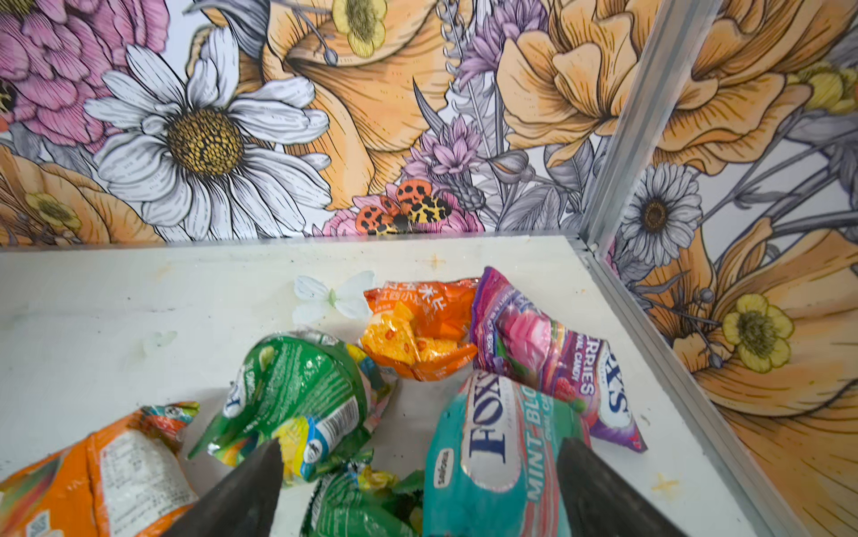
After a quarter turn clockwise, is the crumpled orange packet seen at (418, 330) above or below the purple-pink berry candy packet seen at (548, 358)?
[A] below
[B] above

B

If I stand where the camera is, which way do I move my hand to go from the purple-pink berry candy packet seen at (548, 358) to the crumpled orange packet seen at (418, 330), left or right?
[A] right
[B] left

B

